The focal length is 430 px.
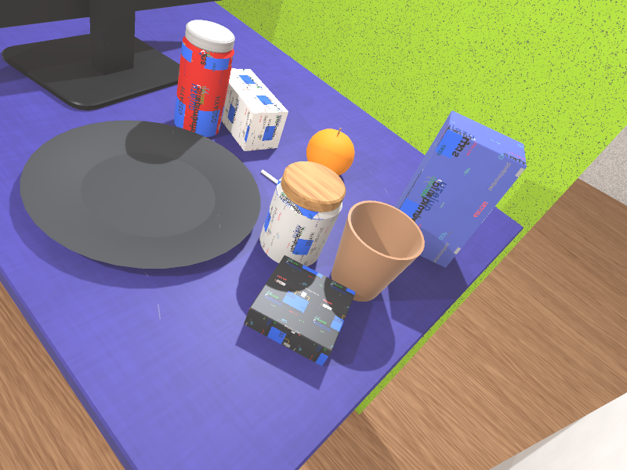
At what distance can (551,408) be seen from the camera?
1700mm

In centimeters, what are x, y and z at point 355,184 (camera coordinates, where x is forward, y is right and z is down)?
(65.2, 6.4, -7.7)

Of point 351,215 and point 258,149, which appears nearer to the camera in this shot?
point 351,215

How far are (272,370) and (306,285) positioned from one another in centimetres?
9.2

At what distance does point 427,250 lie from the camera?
1.868ft

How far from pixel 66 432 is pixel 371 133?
109.6 centimetres

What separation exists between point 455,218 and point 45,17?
571 mm

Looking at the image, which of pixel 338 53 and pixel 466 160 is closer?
pixel 466 160

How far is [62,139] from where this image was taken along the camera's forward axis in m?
0.50

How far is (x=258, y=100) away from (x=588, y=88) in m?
0.54

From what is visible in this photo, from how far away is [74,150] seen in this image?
49.7 cm

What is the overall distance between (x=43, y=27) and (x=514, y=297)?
6.988ft

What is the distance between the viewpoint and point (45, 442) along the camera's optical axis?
109.9 cm

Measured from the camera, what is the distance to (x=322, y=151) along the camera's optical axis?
1.956 feet

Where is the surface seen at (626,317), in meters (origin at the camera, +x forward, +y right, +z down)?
(2.301, 1.690, 0.446)

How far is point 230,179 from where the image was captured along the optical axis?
0.55 metres

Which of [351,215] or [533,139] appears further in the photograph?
[533,139]

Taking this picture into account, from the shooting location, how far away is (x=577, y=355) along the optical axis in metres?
1.97

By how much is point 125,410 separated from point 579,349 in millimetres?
2211

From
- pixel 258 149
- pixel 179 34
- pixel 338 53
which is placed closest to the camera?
pixel 258 149

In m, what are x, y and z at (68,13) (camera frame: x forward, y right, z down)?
(0.558, -0.320, -0.289)

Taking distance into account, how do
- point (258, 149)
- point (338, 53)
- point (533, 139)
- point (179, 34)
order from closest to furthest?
point (258, 149), point (533, 139), point (179, 34), point (338, 53)

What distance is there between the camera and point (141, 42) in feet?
2.41
